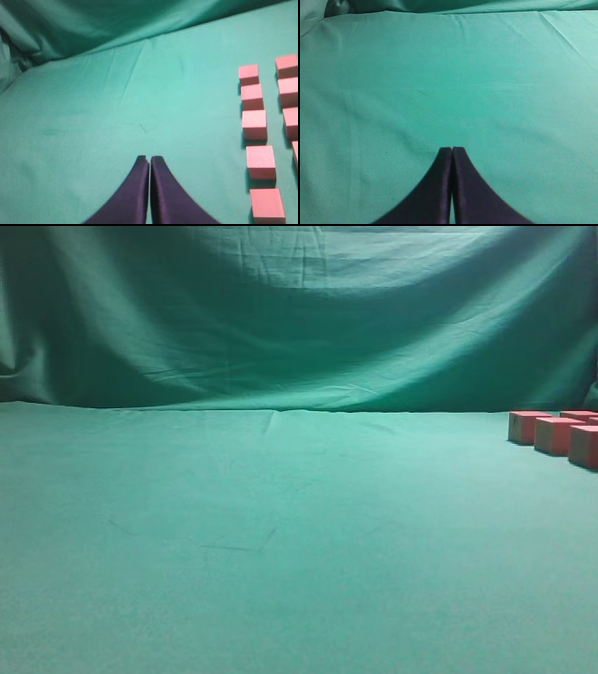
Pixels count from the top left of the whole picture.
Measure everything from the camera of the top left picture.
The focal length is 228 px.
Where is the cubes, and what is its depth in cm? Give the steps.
Location: (254, 125)
Edge pixels: (254, 111), (254, 140)
Span in the image = 140 − 111 = 29 px
True span ≈ 4.1 cm
Distance = focal length × true span ÷ span in the image = 228 × 4.1 ÷ 29 = 32.2 cm
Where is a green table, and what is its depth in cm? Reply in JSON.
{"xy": [93, 140], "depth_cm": 46.9}
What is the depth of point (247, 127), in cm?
31.5
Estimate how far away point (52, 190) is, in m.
0.416
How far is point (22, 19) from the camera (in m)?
0.810
